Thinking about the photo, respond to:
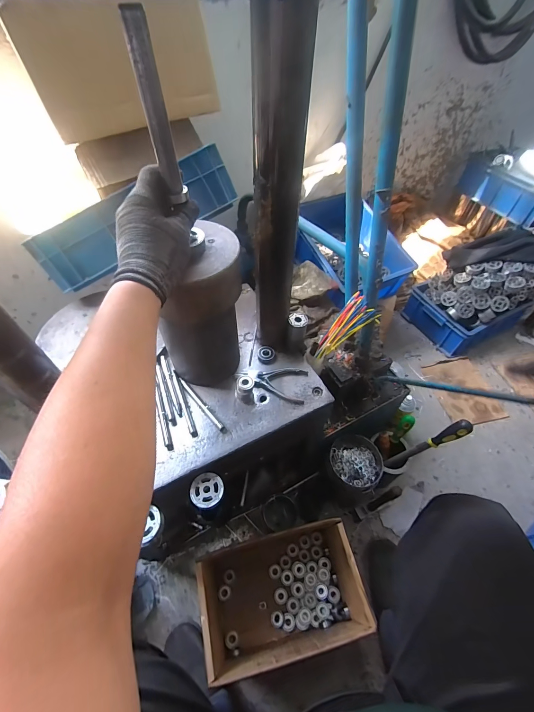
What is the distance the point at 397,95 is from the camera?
1.252ft

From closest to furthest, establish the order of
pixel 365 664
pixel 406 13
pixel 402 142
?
pixel 406 13
pixel 365 664
pixel 402 142

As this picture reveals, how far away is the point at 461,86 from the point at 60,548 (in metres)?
1.76

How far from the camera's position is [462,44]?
104.2cm

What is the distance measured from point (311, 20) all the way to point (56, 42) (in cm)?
46.9

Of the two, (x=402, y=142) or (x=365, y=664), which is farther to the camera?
(x=402, y=142)

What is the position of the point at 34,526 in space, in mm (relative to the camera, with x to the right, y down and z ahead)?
(-123, 90, 160)

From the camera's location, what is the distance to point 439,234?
4.444ft

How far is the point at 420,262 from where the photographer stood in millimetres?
1384

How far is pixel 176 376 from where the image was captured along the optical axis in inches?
22.44

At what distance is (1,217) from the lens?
30.05 inches

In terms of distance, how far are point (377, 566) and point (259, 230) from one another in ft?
2.73

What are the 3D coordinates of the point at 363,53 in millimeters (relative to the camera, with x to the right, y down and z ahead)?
(128, -399, 399)

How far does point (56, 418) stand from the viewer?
205 millimetres

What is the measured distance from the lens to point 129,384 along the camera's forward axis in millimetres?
237

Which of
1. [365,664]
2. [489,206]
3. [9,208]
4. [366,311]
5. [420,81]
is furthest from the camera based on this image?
[489,206]

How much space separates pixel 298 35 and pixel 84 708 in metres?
0.50

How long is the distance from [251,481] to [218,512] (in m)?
0.12

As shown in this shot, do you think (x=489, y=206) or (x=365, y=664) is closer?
(x=365, y=664)

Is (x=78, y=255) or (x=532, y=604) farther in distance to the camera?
(x=78, y=255)

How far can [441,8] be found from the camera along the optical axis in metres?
0.86

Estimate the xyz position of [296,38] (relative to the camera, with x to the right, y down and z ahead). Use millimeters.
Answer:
(27, -300, 285)

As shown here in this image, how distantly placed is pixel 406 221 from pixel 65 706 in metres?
1.69
